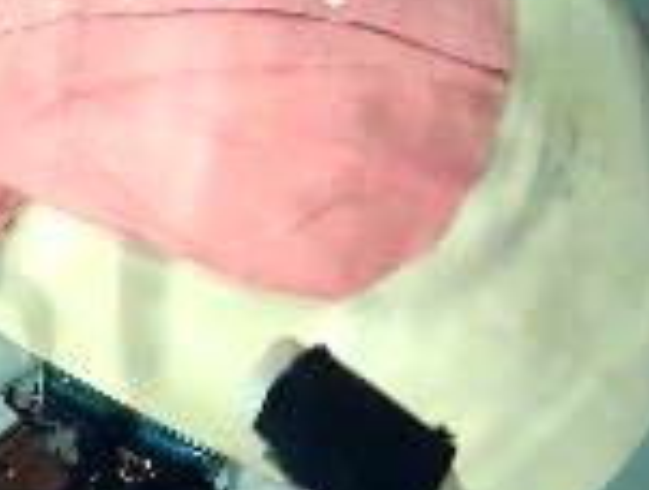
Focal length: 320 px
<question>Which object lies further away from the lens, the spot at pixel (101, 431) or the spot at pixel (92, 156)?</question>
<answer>The spot at pixel (101, 431)</answer>
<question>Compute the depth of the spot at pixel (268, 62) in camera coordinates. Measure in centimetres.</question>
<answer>About 22.2 cm</answer>
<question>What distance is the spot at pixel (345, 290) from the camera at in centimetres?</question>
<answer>About 23.8 cm</answer>
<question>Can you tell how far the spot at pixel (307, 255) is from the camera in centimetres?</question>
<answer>About 23.6 cm</answer>
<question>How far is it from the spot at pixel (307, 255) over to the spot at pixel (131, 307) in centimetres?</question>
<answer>About 17.3 cm</answer>
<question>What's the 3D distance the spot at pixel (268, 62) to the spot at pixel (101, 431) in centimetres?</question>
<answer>About 53.6 cm</answer>
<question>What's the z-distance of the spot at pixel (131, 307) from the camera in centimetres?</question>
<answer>About 26.1 cm</answer>
